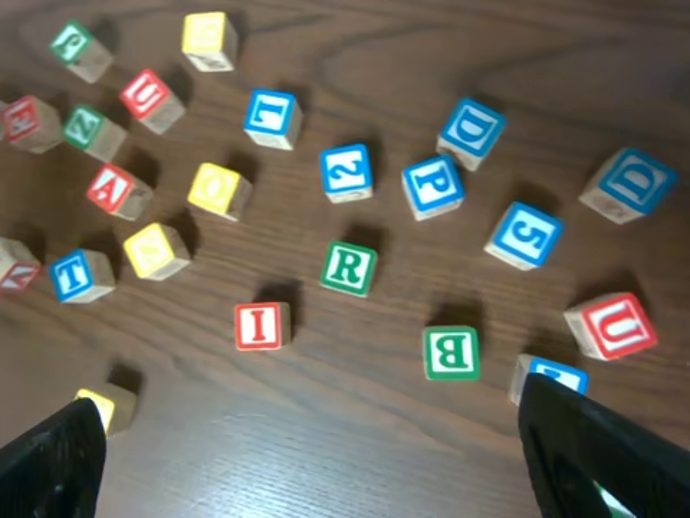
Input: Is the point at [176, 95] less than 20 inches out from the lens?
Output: yes
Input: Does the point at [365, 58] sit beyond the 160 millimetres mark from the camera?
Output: yes
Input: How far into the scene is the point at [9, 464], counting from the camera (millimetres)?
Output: It's 62 millimetres away.
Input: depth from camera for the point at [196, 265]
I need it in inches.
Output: Somewhere near 13.4 inches.
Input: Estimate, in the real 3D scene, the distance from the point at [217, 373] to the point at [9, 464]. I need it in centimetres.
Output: The distance is about 27.5 centimetres.
